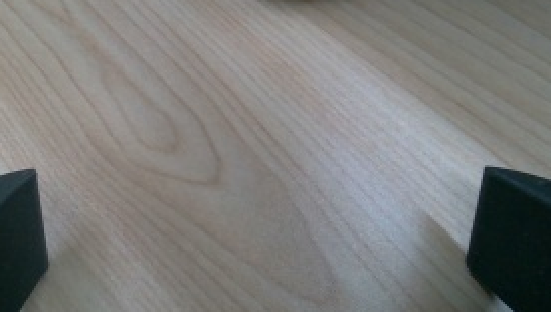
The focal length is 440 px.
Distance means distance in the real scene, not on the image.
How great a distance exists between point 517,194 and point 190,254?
0.170 ft

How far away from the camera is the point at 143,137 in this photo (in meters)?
0.09

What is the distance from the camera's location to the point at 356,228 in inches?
3.31

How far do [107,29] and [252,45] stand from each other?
3.4cm

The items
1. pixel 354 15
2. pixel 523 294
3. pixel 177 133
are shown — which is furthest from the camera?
pixel 354 15

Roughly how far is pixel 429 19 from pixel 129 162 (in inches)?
3.07

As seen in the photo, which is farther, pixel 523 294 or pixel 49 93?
pixel 49 93

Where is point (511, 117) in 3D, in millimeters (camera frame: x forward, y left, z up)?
(100, -49, 8)

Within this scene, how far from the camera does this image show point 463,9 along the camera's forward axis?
0.11m

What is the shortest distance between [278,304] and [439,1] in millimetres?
83

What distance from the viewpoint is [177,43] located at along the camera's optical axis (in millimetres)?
98

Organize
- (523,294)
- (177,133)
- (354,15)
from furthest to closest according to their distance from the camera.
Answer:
1. (354,15)
2. (177,133)
3. (523,294)

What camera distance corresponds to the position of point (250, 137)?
90 millimetres

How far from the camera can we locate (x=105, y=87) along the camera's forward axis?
90mm

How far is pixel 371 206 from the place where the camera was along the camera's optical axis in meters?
0.09

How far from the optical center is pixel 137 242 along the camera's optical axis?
0.252ft

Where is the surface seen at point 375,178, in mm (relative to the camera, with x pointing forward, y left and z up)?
(89, -19, -4)

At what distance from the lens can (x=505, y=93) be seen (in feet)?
0.34

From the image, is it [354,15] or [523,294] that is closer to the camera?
[523,294]

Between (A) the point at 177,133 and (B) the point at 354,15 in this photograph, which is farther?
(B) the point at 354,15

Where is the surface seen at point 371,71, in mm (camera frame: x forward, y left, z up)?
(101, -21, 19)

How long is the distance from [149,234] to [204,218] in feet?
0.03
